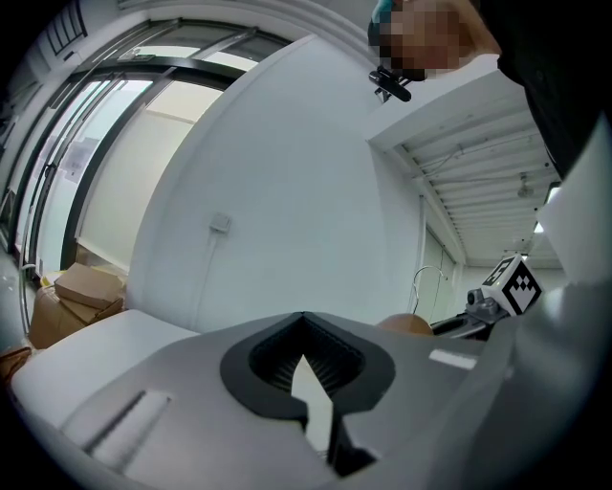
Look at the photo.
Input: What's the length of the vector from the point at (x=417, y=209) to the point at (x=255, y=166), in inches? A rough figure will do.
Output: 79 inches or so.
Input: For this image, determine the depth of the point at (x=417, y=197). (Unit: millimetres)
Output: Maybe 1650 millimetres.
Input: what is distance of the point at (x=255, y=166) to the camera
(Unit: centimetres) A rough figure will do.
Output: I'd estimate 70 centimetres.
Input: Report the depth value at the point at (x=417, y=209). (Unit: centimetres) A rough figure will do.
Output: About 162 centimetres from the camera.
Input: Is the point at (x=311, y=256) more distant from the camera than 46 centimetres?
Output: Yep.
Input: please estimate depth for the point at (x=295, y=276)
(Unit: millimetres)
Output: Its depth is about 785 millimetres.
